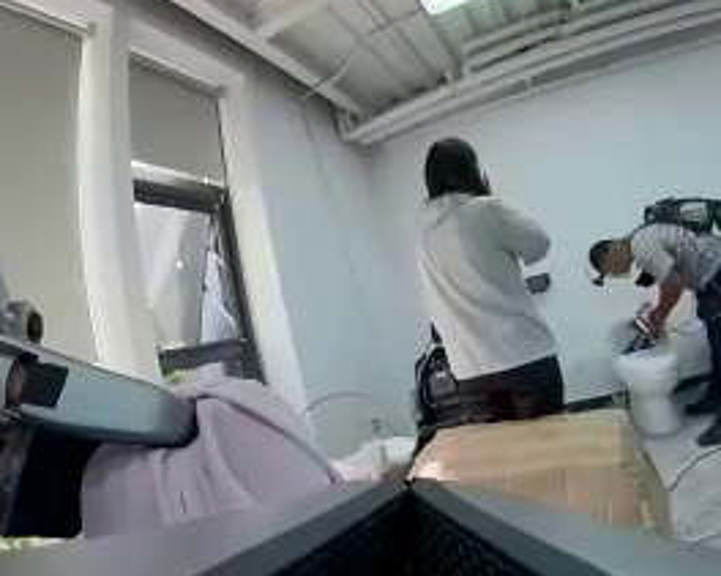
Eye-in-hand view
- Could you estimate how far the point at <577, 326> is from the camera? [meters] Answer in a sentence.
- It's about 2.63 meters away.
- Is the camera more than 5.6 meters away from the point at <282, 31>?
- nope
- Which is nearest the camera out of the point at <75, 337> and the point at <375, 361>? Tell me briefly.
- Looks like the point at <75, 337>.
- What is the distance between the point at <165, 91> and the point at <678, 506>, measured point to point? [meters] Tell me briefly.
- Roughly 3.00 meters in a straight line.
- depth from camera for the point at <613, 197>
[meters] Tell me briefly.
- Roughly 2.51 meters from the viewpoint.
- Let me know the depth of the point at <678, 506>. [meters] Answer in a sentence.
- Its depth is about 1.21 meters.
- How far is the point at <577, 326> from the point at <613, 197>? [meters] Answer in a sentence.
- My estimate is 0.94 meters.
